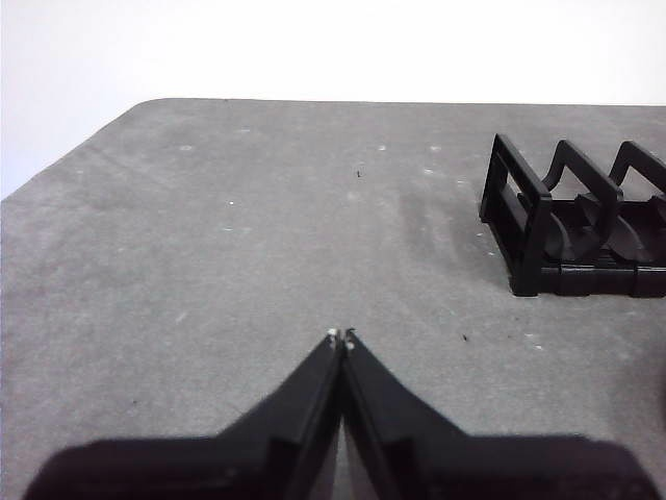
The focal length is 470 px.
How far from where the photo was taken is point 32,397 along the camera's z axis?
26.0 centimetres

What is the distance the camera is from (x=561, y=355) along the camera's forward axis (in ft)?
0.947

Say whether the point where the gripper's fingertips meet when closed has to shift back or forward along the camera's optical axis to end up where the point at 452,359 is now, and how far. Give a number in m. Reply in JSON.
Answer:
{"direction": "forward", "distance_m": 0.152}

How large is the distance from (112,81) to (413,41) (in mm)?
460

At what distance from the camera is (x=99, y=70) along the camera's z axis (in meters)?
0.721

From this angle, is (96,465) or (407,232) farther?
(407,232)

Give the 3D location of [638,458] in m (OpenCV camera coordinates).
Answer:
(0.146, 0.102, 0.232)

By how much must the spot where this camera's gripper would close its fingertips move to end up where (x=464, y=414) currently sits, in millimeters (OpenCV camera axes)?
(66, 60, 120)

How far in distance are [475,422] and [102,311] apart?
9.68 inches

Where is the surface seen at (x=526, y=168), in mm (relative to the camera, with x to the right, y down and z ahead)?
(129, -58, 331)

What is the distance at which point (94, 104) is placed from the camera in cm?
74.6

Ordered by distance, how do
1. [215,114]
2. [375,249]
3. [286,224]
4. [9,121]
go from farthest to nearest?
[9,121]
[215,114]
[286,224]
[375,249]

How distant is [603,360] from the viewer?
0.286 meters

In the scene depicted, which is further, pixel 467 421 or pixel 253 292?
pixel 253 292

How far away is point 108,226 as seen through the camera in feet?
1.353

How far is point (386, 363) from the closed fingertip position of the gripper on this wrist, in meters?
0.158

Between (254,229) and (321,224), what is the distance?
58 millimetres

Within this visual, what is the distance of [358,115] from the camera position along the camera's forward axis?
2.217 feet

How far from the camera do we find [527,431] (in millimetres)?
245

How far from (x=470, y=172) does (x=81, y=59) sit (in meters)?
0.602

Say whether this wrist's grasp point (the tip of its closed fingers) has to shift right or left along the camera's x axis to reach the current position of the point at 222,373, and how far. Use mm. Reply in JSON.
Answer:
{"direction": "left", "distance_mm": 69}

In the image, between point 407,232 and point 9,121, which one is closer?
point 407,232

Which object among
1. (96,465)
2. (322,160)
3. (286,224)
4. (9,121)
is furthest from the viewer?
(9,121)

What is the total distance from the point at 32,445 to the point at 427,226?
31.5 cm

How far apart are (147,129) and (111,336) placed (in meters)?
0.406

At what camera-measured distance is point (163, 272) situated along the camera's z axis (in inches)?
14.07

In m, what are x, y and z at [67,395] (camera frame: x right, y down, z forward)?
(-0.151, 0.080, 0.262)
